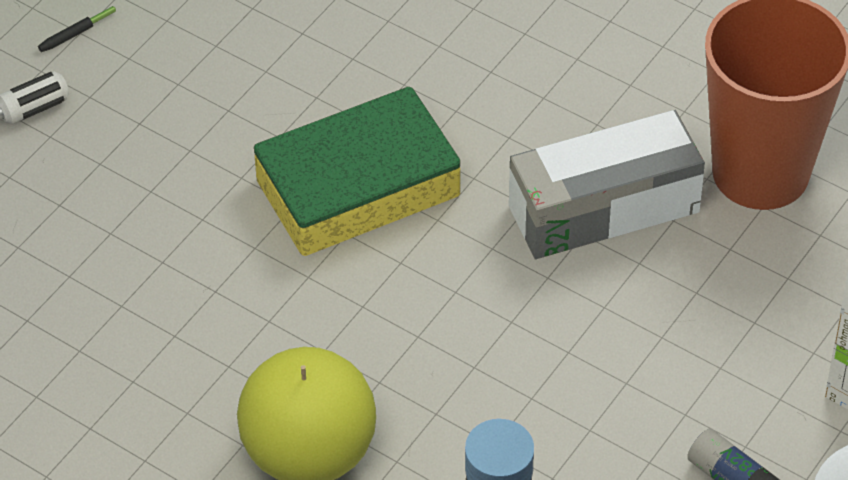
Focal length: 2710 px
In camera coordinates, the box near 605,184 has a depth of 4.9 ft.
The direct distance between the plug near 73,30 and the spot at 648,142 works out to 1.2 ft.
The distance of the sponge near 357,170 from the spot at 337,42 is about 0.4 ft.
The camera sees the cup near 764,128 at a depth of 4.9 ft.
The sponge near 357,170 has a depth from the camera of 5.0 ft.
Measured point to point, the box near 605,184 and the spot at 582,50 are 0.5 ft apart.
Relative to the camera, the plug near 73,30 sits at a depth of 5.4 ft.
